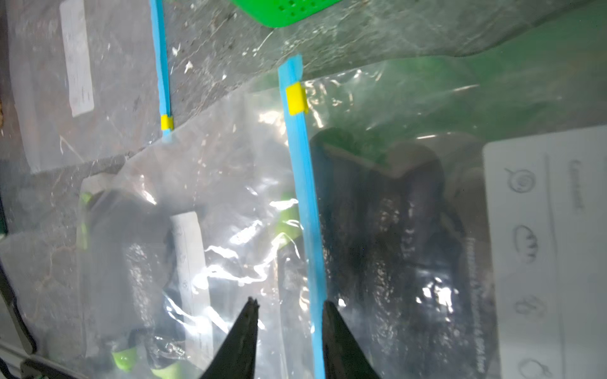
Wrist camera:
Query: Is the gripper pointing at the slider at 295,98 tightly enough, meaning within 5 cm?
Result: no
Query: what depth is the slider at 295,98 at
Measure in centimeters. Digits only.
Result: 11.6
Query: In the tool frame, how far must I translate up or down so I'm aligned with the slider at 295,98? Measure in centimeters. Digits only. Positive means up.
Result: 7.8
